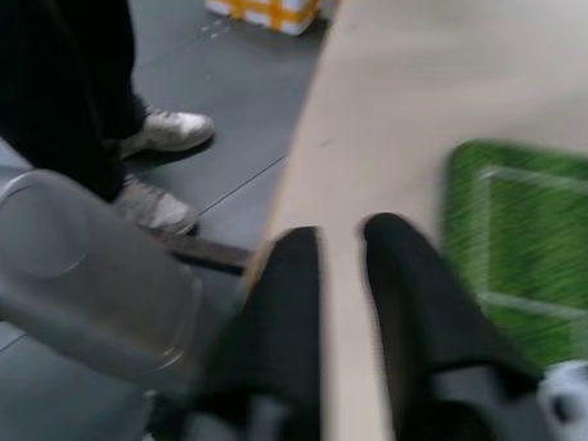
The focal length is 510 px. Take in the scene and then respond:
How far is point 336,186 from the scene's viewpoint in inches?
6.89

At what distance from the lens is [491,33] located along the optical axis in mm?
215

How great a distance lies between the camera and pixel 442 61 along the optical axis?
0.679 ft

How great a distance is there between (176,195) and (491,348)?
979 millimetres

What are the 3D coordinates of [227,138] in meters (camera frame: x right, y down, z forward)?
(-0.139, -0.173, 1.075)

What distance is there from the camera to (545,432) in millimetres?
56

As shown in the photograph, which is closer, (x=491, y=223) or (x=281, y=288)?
(x=281, y=288)

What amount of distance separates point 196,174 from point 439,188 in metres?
0.894

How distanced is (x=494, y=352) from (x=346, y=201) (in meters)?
0.112

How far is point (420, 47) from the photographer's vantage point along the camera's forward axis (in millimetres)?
212

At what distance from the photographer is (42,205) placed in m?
0.328

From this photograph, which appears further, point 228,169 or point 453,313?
point 228,169

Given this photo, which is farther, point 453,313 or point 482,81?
point 482,81

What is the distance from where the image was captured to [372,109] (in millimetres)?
194

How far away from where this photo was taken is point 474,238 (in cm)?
16.3

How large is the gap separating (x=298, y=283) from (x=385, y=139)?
123mm

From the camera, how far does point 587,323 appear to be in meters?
0.146

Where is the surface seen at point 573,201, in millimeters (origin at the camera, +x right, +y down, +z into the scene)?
(95, -6, 168)

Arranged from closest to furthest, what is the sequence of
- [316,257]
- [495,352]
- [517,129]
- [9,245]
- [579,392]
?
[495,352] < [316,257] < [579,392] < [517,129] < [9,245]

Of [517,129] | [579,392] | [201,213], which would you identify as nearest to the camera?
[579,392]

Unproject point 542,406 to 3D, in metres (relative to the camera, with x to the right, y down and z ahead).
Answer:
(0.029, 0.022, 0.059)

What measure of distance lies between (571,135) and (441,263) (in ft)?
0.463

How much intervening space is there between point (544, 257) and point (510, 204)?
0.021m
